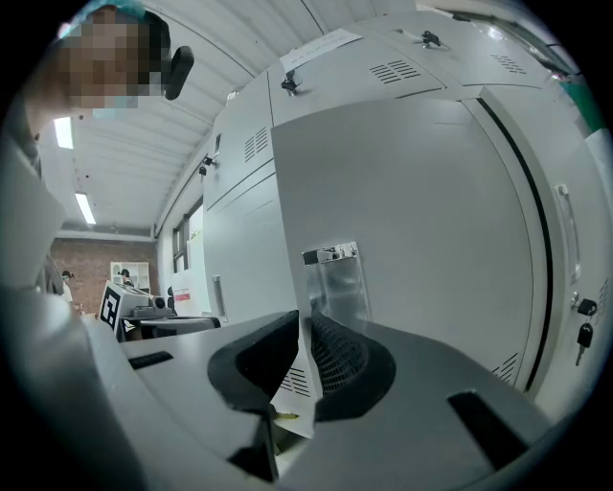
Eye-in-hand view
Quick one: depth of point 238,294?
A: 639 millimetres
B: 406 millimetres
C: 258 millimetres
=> C
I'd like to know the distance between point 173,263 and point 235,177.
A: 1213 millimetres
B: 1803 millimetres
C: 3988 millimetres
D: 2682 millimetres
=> C
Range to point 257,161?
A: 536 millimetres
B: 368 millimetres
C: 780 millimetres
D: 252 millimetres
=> D
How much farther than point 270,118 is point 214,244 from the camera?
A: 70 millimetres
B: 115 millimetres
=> A
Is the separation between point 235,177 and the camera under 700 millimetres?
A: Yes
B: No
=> A
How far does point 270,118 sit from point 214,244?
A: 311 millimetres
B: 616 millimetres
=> A
